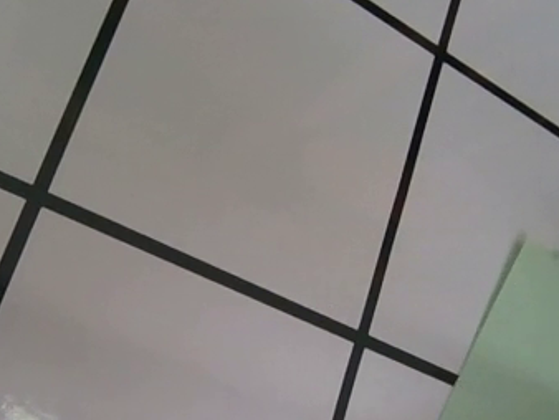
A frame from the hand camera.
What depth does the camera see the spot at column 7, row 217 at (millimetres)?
approx. 151 mm
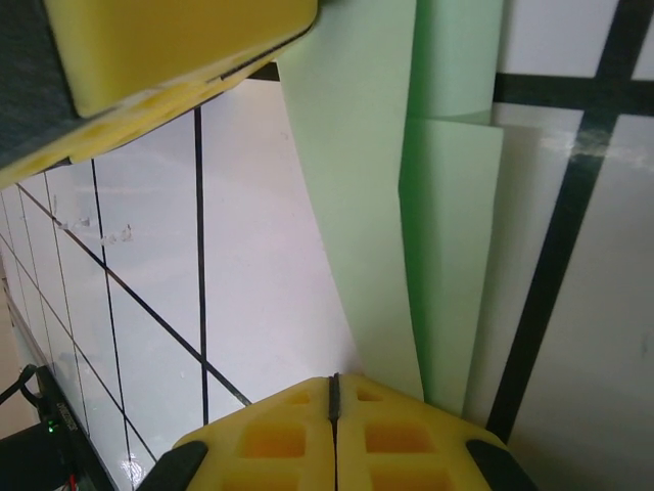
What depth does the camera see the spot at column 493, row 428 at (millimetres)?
approx. 71 mm
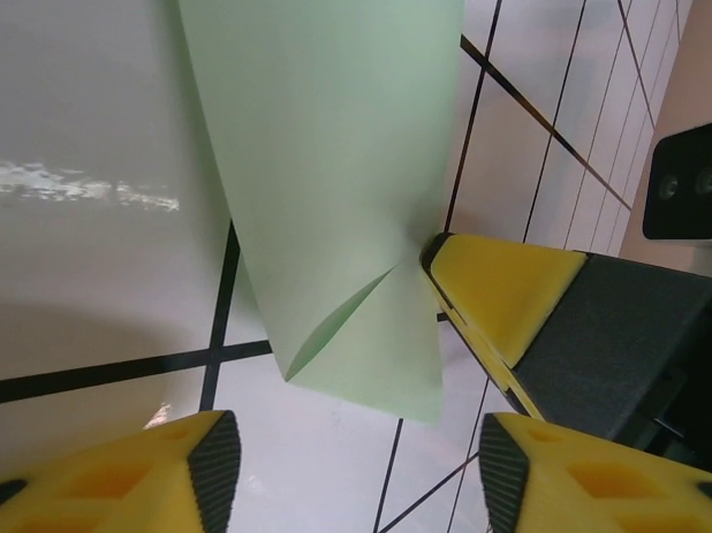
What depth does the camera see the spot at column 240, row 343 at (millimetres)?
approx. 108 mm
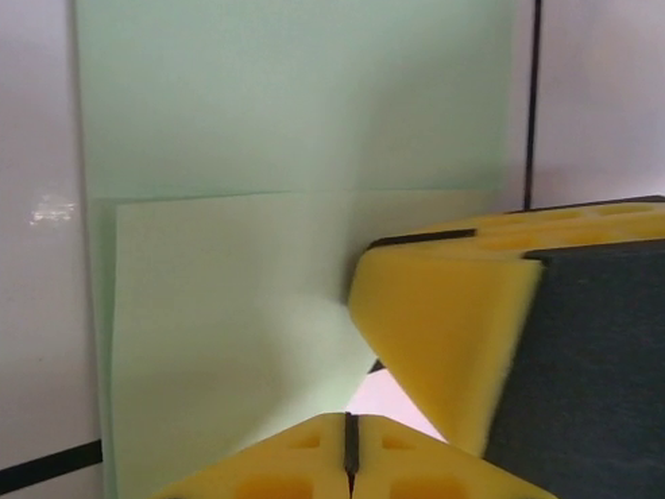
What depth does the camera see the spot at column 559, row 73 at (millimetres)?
approx. 145 mm
